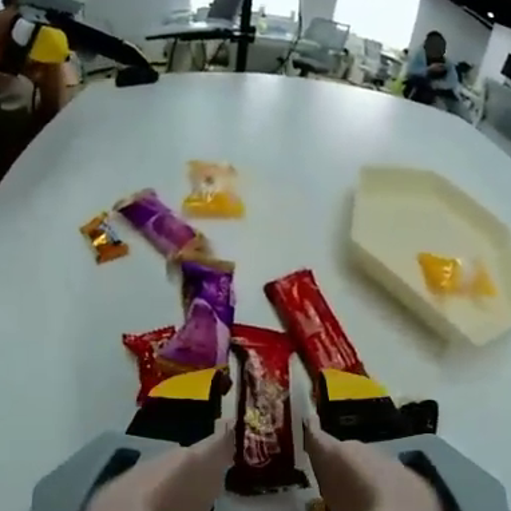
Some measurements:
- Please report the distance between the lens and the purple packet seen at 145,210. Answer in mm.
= 197
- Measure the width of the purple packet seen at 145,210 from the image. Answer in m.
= 0.027
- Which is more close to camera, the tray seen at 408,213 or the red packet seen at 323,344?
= red packet
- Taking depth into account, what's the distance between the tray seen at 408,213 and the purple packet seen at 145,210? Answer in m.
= 0.245
